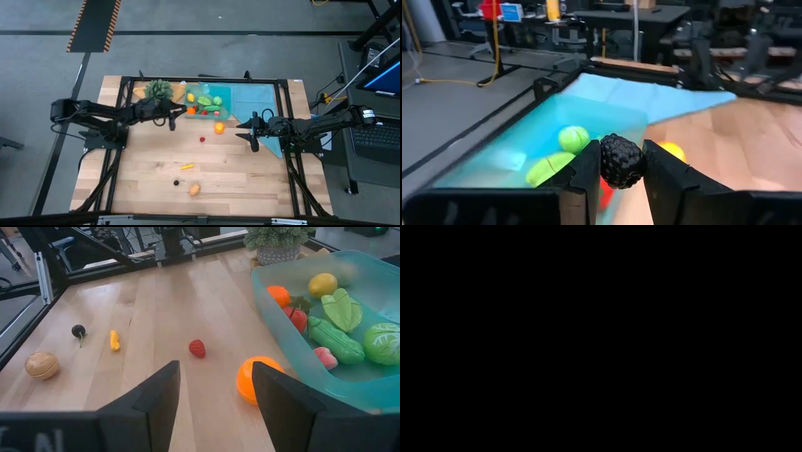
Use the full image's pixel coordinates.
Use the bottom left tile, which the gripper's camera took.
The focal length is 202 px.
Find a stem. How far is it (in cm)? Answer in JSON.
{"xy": [81, 339], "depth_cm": 39.4}
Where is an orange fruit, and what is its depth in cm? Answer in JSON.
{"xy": [246, 381], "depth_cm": 22.5}
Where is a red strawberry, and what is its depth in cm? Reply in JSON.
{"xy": [197, 348], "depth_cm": 30.3}
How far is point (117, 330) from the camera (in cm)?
39.8
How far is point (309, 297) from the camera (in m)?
0.373
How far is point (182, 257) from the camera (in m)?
0.614
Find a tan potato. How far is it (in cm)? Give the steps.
Pixel: (41, 364)
Edges: (42, 352), (42, 379)
Size in the image = 379 - 352 = 27 px
Physical size ≈ 4.3 cm
Depth = focal length * physical size / size in the image = 202 * 4.3 / 27 = 32.2 cm
